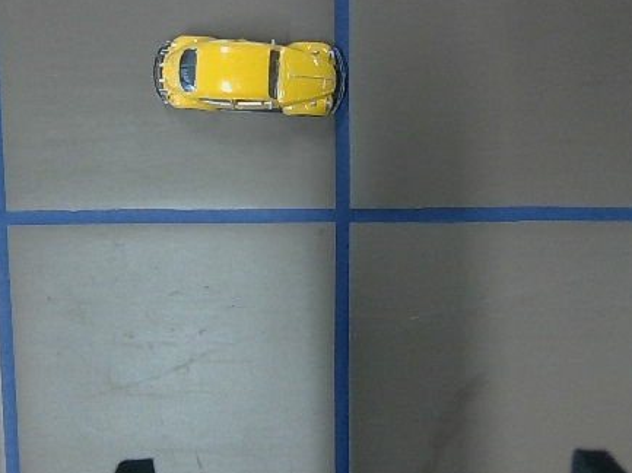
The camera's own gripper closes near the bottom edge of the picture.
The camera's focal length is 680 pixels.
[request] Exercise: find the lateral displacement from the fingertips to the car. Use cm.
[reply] left by 7.4 cm
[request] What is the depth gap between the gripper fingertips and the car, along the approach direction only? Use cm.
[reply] 28.6 cm
